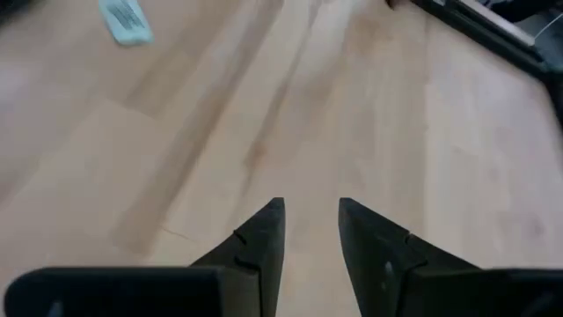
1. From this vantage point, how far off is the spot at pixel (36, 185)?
About 7.4 inches.
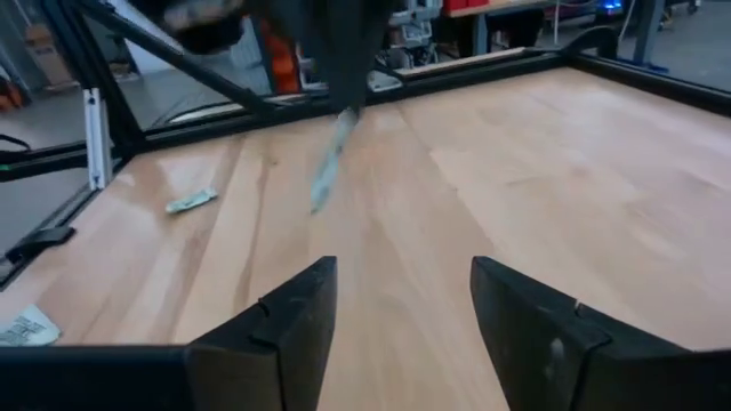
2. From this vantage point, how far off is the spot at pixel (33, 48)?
About 157.7 inches.
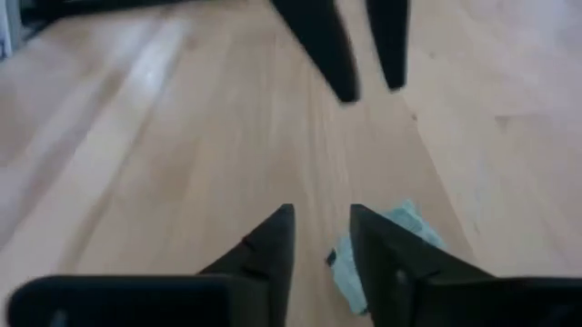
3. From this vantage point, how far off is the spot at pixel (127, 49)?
About 12.6 inches.
